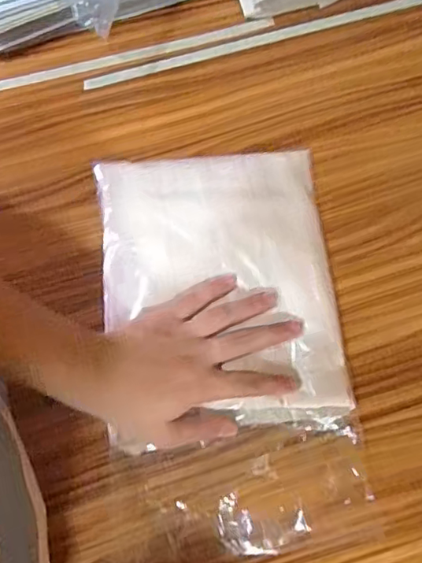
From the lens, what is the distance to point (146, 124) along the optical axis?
0.559m

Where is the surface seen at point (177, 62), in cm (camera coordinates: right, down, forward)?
(-3.7, -24.2, 57.8)

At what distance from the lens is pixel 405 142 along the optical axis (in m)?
0.569

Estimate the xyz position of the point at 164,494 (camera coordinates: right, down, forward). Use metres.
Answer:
(-0.040, 0.178, 0.482)

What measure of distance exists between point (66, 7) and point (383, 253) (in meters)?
0.401

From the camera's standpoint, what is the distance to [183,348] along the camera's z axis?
46.1cm

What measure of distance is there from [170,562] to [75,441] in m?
0.123

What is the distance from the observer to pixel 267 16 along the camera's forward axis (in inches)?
23.16

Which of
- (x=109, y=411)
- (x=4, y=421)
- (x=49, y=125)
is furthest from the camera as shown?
(x=49, y=125)

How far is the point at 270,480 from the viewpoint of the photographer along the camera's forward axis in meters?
0.488

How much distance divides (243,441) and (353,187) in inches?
10.48

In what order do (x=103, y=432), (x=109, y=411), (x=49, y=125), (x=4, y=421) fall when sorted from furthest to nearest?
(x=49, y=125), (x=103, y=432), (x=109, y=411), (x=4, y=421)

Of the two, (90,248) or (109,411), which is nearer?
(109,411)

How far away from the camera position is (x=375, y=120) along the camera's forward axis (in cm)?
57.4

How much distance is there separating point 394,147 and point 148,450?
1.256 feet

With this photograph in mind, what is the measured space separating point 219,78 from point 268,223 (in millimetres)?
182

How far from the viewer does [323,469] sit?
1.604ft

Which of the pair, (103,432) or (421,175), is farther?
(421,175)

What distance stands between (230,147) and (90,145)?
146 mm

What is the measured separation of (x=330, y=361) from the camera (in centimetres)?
50.2

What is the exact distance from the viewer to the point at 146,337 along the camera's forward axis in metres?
0.460

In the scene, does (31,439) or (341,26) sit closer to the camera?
(31,439)

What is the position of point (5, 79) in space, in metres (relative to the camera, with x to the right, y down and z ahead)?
(-0.225, -0.220, 0.561)
